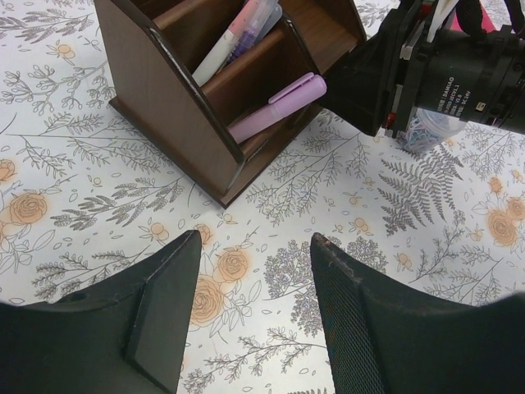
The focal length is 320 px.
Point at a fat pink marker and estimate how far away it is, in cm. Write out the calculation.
Position in the image: (308, 88)
Edges: (271, 98), (284, 117)
Span in the image = √((284 − 271)² + (117 − 98)²) = 23 px
True span ≈ 1.8 cm
Depth = focal length × true span / span in the image = 320 × 1.8 / 23 = 25.0 cm
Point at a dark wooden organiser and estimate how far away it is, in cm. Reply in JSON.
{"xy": [157, 40], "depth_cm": 18.4}
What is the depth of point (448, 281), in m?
0.342
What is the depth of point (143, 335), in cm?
8.0
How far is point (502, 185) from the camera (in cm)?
40.8
